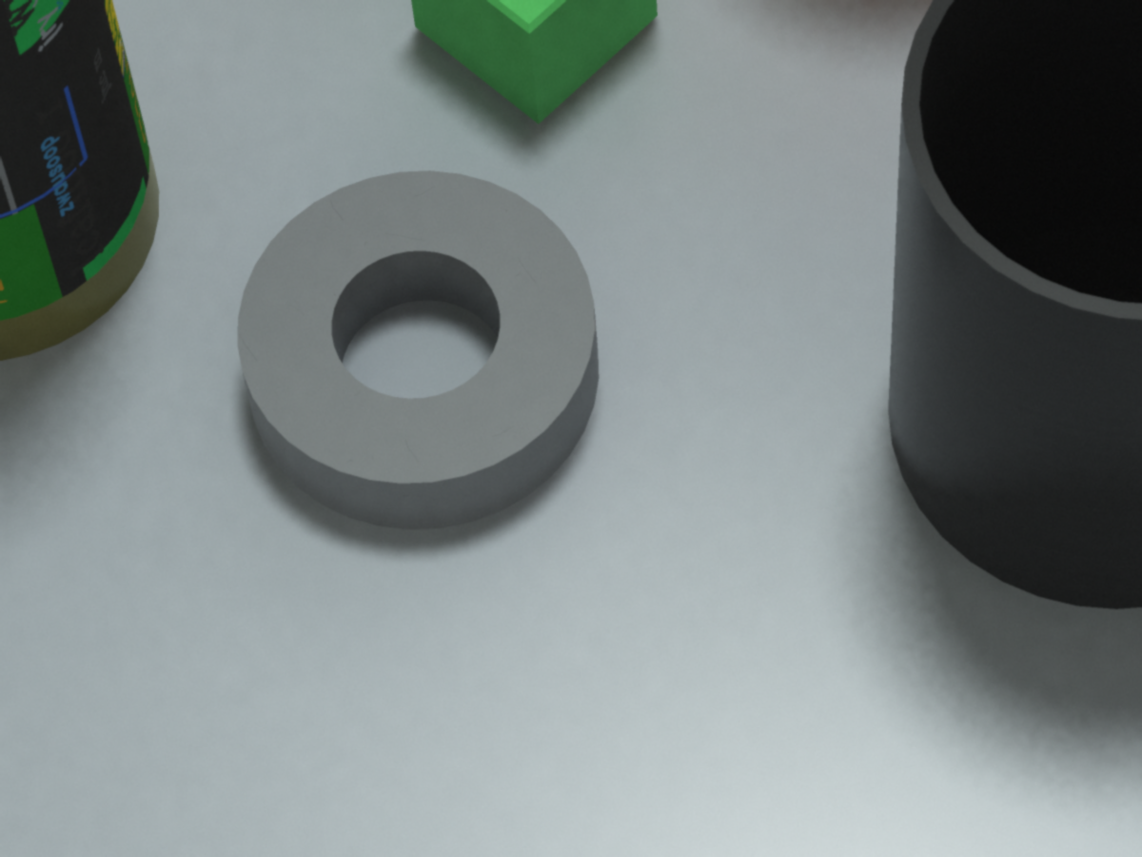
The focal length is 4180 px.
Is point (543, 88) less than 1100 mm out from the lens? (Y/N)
Y
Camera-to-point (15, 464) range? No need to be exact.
Point (15, 464) sits about 800 mm away.
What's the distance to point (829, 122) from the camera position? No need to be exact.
The depth is 828 mm.
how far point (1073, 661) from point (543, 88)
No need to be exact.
The distance is about 156 mm.
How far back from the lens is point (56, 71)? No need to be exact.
745 mm from the camera.
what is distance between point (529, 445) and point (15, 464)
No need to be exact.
They're about 102 mm apart.
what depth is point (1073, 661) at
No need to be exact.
Roughly 770 mm.
